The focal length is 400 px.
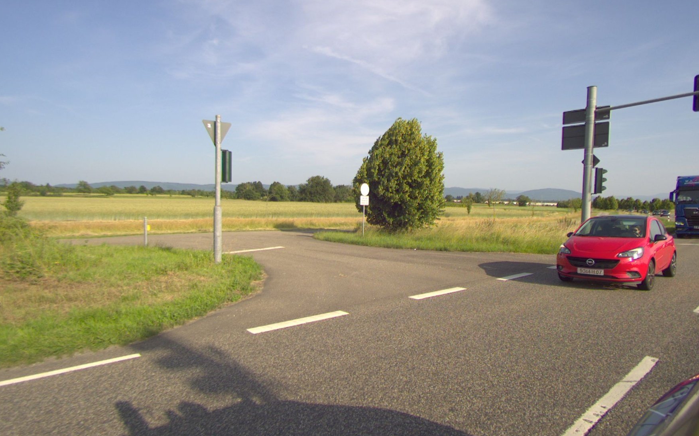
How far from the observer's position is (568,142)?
19315 millimetres

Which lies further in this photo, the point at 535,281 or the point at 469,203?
the point at 469,203

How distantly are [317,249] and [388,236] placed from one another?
5602 mm

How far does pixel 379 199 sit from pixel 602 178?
11.2 m

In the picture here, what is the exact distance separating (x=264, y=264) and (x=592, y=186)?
15.4 metres

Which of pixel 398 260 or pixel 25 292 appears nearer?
pixel 25 292

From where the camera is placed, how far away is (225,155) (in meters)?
11.0

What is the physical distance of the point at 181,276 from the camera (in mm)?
9022

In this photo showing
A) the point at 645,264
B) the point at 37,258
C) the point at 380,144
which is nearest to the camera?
the point at 645,264

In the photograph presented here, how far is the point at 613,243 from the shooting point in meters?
8.17

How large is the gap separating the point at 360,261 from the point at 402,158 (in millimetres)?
11071

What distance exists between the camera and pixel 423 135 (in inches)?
956

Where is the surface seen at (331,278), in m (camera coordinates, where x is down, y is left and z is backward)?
(1.36, 0.42, -9.27)

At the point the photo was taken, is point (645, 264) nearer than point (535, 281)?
Yes

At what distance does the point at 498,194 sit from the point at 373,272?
4714 centimetres

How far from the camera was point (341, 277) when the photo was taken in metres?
9.43

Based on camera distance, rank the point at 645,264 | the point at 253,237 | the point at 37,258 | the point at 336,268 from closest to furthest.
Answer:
the point at 645,264
the point at 37,258
the point at 336,268
the point at 253,237

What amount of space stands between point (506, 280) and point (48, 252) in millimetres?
10516

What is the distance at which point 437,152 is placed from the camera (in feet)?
78.9

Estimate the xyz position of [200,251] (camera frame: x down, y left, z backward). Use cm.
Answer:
(111, 509, -1345)

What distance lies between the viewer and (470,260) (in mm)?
12397

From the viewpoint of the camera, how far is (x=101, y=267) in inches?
376

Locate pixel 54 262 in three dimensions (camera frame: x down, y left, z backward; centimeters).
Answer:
(97, 663, -880)
